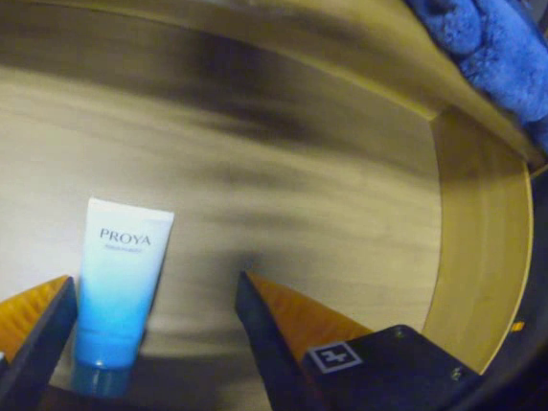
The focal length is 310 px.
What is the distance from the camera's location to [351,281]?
199 millimetres

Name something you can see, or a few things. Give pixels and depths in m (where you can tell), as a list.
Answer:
- white-and-blue tube [121,286]: 0.130 m
- blue towel [483,38]

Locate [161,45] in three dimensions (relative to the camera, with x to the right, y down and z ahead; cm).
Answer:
(-7.3, -13.2, 18.6)

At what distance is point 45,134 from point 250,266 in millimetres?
148

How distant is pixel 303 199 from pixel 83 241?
12.9 cm

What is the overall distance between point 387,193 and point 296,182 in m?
0.08

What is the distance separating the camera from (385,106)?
0.846 feet

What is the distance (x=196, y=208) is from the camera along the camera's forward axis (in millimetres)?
170

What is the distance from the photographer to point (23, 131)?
13.4 cm

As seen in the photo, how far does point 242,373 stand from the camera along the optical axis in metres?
0.16

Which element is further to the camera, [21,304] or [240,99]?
[240,99]

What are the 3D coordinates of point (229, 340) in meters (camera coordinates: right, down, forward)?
(-0.018, 0.087, 0.162)

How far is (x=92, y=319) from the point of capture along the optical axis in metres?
0.12

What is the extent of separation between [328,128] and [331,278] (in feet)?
0.38

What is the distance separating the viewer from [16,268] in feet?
0.39

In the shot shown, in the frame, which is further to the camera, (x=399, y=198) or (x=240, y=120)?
(x=399, y=198)

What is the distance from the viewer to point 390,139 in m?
0.25

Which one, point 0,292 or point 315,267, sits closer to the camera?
point 0,292
